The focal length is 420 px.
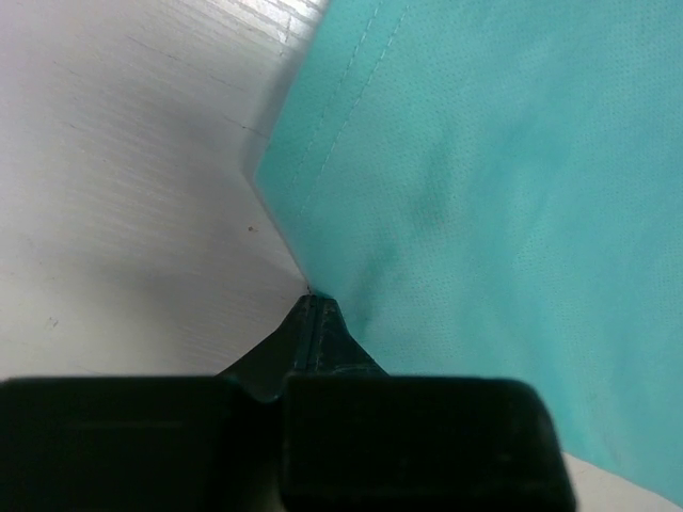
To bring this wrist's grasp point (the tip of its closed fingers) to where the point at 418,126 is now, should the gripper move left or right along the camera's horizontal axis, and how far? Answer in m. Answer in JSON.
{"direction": "right", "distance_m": 0.032}

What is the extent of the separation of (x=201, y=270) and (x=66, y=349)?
56 millimetres

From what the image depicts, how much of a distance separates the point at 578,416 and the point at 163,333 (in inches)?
7.38

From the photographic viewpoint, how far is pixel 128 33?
108 mm

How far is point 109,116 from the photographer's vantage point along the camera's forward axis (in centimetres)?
11.6

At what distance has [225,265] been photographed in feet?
0.458

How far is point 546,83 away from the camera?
0.129 metres

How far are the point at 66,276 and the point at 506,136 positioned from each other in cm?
14.8

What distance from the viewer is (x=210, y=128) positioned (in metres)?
0.121

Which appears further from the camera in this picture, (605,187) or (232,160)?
(605,187)

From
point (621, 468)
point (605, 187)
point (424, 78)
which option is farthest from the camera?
point (621, 468)

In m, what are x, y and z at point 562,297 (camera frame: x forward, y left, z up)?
(0.164, -0.090, -0.015)

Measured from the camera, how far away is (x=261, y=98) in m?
0.120

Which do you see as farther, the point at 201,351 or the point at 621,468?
the point at 621,468

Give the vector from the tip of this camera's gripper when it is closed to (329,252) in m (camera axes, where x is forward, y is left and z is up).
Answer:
(-0.007, -0.004, 0.019)

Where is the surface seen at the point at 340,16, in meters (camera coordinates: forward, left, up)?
(0.113, -0.002, 0.066)

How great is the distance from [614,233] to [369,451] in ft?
0.535

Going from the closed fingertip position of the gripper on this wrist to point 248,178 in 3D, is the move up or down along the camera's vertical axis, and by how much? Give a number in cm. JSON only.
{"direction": "up", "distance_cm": 4.2}

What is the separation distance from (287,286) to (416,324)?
0.052 m

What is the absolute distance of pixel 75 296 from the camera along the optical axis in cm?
13.7

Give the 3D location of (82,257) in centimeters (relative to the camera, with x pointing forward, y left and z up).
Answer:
(13.2, 7.9, 0.1)

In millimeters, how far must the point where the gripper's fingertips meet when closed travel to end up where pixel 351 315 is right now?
13

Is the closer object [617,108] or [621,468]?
[617,108]

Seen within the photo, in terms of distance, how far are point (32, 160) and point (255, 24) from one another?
2.91 inches

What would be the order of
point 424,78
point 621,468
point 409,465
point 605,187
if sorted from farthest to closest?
1. point 621,468
2. point 605,187
3. point 424,78
4. point 409,465

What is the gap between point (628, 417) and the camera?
20.2 centimetres

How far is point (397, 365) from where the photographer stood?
16.7 centimetres
